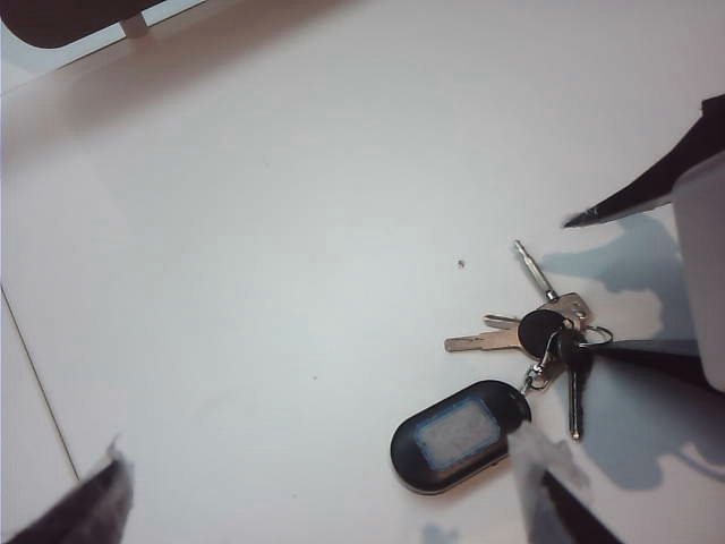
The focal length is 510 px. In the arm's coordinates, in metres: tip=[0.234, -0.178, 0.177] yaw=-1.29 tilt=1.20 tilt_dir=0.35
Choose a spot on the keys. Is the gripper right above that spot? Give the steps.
Keys: at (544, 328)
Spot straight below the gripper: below the picture
Error right in the picture: about 0.074 m
Error up in the picture: about 0.120 m
Picture right, in the arm's axes = (cos(yaw), sin(yaw)) = (cos(-1.29), sin(-1.29)) = (0.277, -0.961)
Picture up, in the arm's axes = (-sin(yaw), cos(yaw)) = (0.961, 0.277)
Move = error right * picture right + error up * picture up = 0.074 * (0.277, -0.961) + 0.120 * (0.961, 0.277) = (0.136, -0.038) m
Goal = tip + move = (0.234, -0.178) + (0.136, -0.038) = (0.370, -0.216) m
Length of the move = sqrt(0.136^2 + (-0.038)^2) = 0.141 m
Lined up (within 0.02 m)? 0.141 >= 0.02, so no
